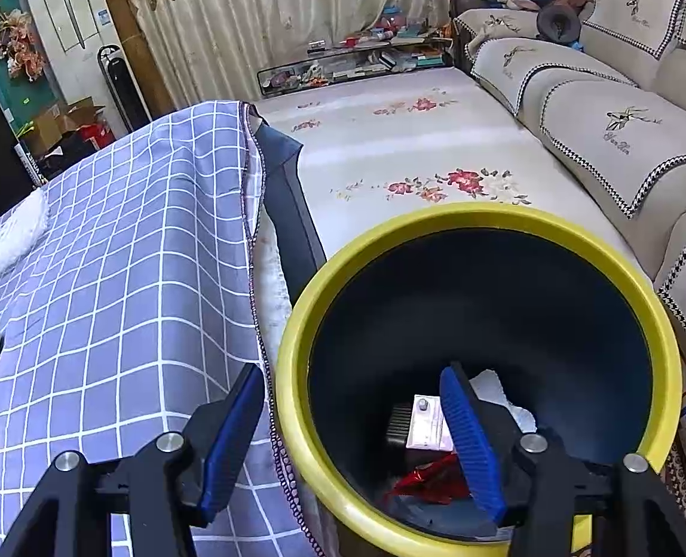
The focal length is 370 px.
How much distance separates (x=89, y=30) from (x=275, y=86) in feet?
4.66

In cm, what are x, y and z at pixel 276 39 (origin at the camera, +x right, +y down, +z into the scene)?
(-48.6, -172.6, 222.1)

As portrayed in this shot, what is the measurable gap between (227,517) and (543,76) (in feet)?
4.75

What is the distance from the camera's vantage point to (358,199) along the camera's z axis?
1.11 m

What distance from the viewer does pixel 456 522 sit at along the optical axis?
0.30 metres

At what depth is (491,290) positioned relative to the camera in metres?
0.28

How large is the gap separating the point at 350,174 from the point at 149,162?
96.8cm

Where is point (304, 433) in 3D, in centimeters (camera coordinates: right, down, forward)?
(-1.9, 7.5, 16.6)

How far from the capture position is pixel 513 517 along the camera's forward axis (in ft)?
0.19

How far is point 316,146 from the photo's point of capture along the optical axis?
144.8 cm

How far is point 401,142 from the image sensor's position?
132.9 cm

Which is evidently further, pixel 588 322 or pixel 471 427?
pixel 588 322

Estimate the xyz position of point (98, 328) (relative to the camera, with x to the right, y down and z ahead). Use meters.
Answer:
(-0.142, 0.028, 0.179)

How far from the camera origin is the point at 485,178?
1.07 metres

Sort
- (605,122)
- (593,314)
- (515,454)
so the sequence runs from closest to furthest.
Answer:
(515,454) < (593,314) < (605,122)

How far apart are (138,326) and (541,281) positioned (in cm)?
26.8

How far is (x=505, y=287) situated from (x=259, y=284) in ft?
0.63

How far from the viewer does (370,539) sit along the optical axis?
0.12 m

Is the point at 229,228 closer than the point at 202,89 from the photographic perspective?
Yes

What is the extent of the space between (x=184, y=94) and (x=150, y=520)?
9.829ft

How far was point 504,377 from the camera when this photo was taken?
33.8 cm

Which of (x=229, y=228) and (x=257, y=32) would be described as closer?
(x=229, y=228)

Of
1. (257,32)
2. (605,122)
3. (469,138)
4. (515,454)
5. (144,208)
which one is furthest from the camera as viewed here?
(257,32)
